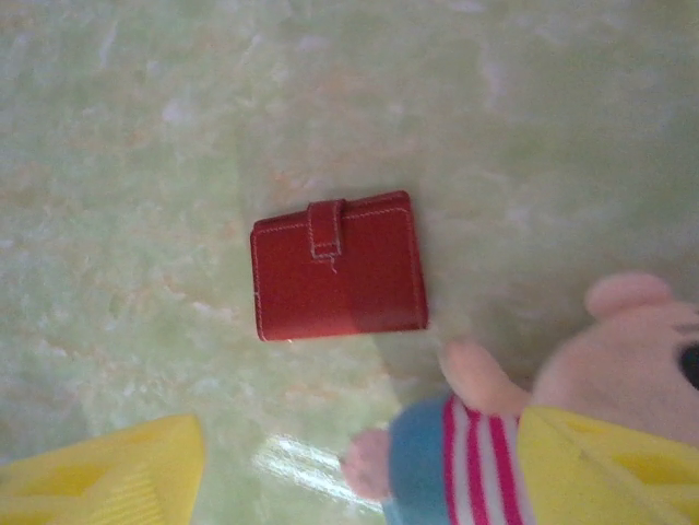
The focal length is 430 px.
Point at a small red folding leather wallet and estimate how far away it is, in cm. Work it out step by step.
Location: (339, 272)
Edges: (327, 202), (344, 334)
Apparent span = √((344 − 327)² + (334 − 202)²) = 133 px
Physical span ≈ 7.7 cm
Distance = focal length × physical span / apparent span = 430 × 7.7 / 133 = 24.9 cm
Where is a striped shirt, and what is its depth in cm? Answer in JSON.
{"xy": [486, 494], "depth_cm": 16.1}
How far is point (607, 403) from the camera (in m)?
0.141
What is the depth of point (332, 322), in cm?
24.6
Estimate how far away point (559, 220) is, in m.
0.222
